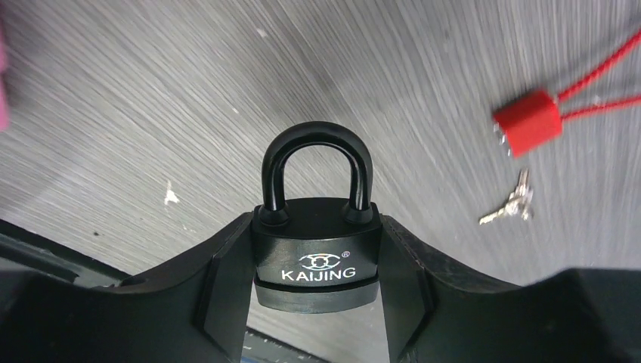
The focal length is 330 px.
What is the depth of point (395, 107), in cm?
19.3
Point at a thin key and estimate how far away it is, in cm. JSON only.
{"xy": [500, 213], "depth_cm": 28.0}
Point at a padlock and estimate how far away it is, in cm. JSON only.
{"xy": [314, 234], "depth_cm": 12.5}
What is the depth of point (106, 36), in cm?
14.7
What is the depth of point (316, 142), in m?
0.11
